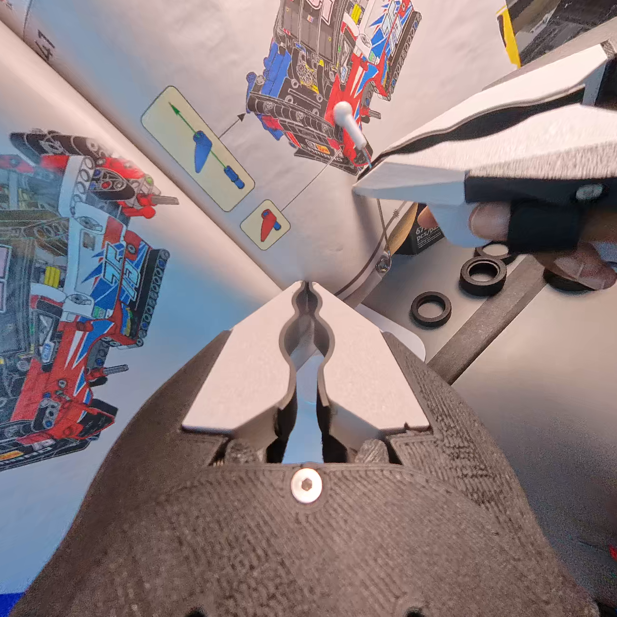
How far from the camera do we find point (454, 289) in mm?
314

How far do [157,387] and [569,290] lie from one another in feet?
1.214

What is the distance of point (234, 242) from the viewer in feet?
0.443

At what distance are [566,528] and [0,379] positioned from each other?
0.357m

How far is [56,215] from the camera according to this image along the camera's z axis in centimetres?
10.3

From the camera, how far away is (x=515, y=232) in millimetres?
108

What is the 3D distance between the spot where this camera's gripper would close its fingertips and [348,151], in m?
0.083

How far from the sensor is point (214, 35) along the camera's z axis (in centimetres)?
11.8

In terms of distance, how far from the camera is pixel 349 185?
157mm

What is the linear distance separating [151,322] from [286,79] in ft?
0.472

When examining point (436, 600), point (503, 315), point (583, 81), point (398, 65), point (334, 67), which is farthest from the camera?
point (503, 315)

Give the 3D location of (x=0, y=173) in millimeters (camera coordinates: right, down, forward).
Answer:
(-111, -49, 93)

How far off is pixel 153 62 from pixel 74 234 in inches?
3.17

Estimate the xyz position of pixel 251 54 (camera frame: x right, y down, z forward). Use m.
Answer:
(-0.028, -0.124, 0.126)

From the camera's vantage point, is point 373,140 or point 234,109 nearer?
point 234,109

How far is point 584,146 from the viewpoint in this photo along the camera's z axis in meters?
0.083

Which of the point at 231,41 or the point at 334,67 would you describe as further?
the point at 334,67

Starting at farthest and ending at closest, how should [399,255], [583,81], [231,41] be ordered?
[399,255] → [231,41] → [583,81]

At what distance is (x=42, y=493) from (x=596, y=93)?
31.3 centimetres

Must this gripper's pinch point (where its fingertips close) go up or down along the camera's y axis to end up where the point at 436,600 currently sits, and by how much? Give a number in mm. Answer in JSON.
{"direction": "down", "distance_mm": 57}

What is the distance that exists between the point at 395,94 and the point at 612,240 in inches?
5.74

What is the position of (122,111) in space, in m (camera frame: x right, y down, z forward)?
(-0.080, -0.084, 0.111)

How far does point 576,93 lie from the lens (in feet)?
0.320

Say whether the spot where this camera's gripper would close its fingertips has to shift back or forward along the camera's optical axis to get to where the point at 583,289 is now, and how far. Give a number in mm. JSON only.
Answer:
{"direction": "forward", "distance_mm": 102}

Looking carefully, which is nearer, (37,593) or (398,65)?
(37,593)

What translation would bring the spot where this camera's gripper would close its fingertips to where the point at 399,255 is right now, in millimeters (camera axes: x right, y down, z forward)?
(132, -62, 221)

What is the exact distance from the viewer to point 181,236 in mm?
117
